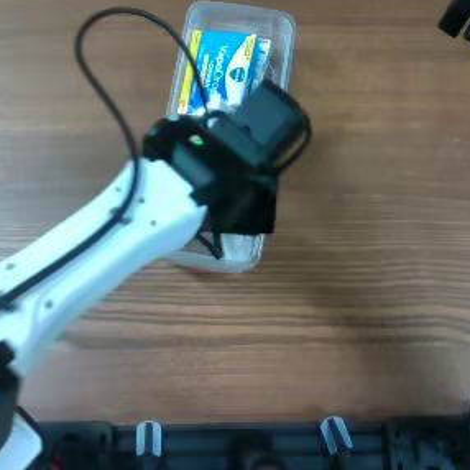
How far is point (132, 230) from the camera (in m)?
0.492
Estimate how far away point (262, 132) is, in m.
0.600
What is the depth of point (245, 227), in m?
0.715
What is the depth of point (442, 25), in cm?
68.5
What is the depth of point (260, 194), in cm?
71.8
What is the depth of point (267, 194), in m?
0.717
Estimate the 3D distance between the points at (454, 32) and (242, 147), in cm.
24.0
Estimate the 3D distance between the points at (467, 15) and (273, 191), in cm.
23.8
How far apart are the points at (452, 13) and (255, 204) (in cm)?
25.2
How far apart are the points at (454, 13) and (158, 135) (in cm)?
31.5
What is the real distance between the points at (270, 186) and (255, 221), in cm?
3.6
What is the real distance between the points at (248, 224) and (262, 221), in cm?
1.3
